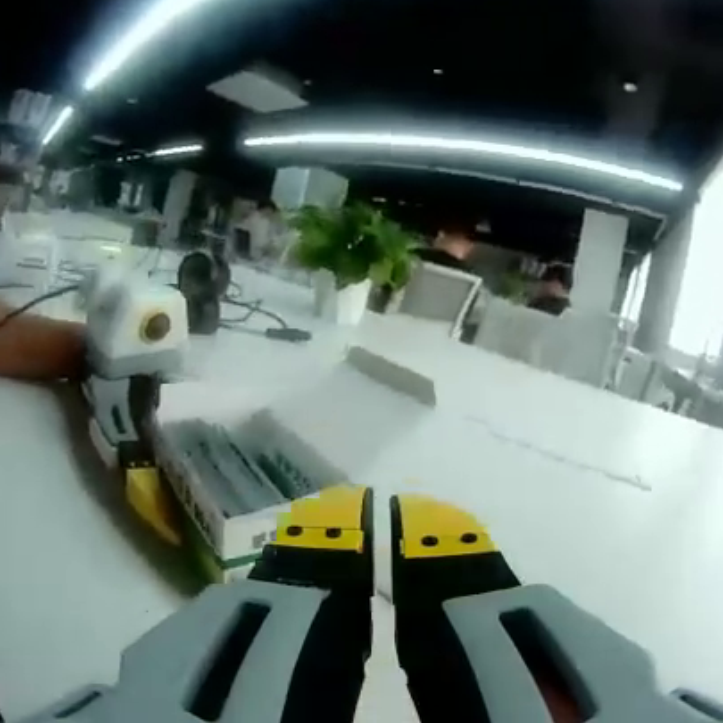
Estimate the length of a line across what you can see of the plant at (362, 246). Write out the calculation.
Actual size ≈ 30.1 cm
Edges: (295, 246), (415, 246)
Size in the image = 415 - 295 = 120 px
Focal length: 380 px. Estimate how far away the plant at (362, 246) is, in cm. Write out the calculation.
Depth = focal length × actual size / size in the image = 380 × 30.1 / 120 = 95.3 cm
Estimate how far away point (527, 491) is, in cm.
34.3
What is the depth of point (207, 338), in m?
0.56
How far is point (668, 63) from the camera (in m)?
1.67
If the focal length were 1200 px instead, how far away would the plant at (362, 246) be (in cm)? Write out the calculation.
Depth = focal length × actual size / size in the image = 1200 × 30.1 / 120 = 301.0 cm
